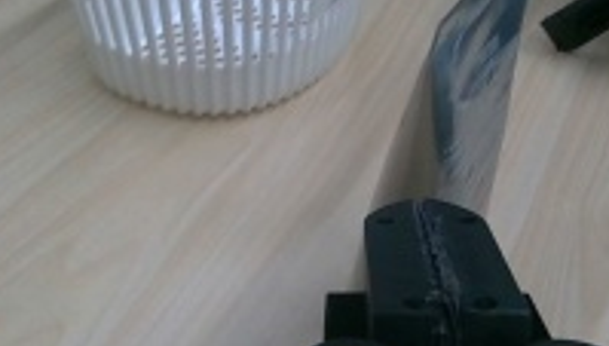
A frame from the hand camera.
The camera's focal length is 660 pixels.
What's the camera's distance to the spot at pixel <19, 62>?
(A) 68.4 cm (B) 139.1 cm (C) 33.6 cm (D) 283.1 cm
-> C
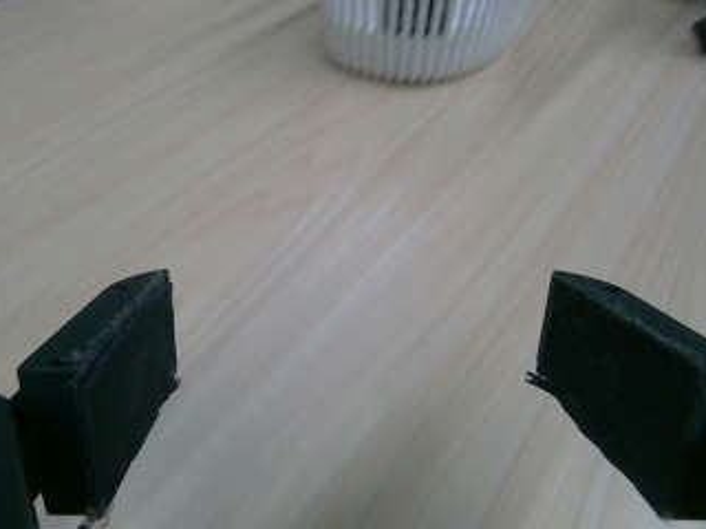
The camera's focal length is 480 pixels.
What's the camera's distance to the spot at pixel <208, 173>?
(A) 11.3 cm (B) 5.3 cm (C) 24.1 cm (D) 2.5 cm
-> C
